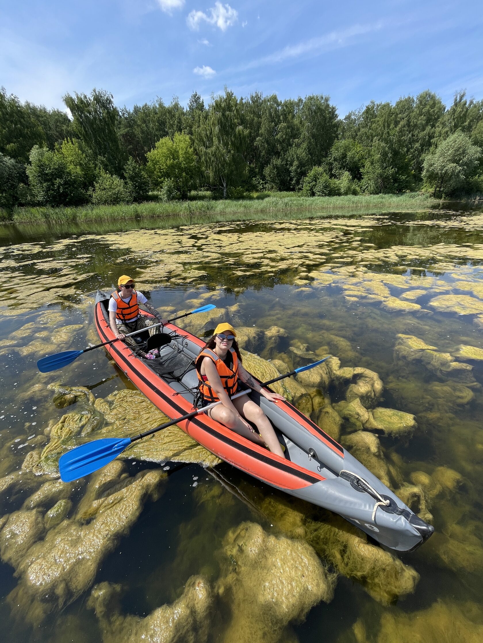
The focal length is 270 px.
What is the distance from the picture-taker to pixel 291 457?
292 centimetres

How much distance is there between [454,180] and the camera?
27000 millimetres

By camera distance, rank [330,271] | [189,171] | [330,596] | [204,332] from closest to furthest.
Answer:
[330,596] < [204,332] < [330,271] < [189,171]

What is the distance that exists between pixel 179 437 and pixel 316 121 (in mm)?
44308

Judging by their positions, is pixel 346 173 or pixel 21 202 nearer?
pixel 21 202

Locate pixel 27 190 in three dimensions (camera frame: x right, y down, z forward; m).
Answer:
(-18.67, -11.45, 23.52)

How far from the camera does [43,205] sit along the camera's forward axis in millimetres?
24266

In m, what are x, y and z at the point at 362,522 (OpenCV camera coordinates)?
(0.98, 1.63, 2.18)

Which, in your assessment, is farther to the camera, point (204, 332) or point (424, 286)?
point (424, 286)

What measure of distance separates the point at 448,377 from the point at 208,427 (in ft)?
12.3

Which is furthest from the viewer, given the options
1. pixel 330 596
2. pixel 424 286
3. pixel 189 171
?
pixel 189 171

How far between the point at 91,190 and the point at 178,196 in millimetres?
8533

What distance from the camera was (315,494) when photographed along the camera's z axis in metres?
2.30

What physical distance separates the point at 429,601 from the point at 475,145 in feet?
140

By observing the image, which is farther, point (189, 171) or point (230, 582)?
point (189, 171)

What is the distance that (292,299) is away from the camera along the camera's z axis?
7102 millimetres

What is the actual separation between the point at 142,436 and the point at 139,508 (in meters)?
0.65

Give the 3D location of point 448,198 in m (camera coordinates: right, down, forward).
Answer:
(23.17, -13.80, 30.20)

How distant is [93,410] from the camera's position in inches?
153

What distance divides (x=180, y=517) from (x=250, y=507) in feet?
2.23

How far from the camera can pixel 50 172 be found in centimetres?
2333

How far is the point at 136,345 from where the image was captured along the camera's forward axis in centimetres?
473

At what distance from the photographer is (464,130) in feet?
117
